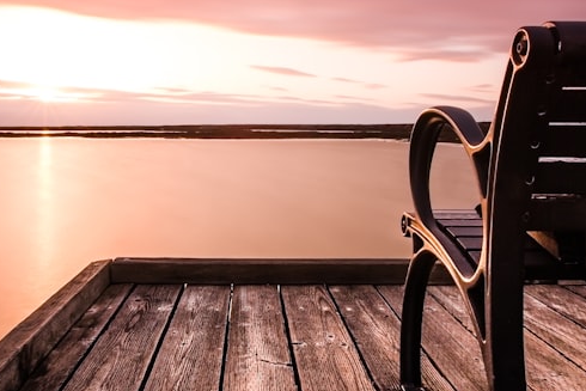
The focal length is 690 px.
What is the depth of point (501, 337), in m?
1.23
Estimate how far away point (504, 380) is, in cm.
122.8
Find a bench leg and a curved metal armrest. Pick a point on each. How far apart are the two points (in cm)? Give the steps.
Bench leg: pixel (414, 331), depth ≈ 178.4 cm
Curved metal armrest: pixel (427, 153), depth ≈ 176.9 cm
Gap in the image plane ≈ 45.9 cm
Depth gap = 178.4 − 176.9 = 1.5 cm
Total distance = √(gap in the image plane² + depth gap²) = √(45.9² + 1.5²) = 45.9 cm
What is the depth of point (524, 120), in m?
1.17
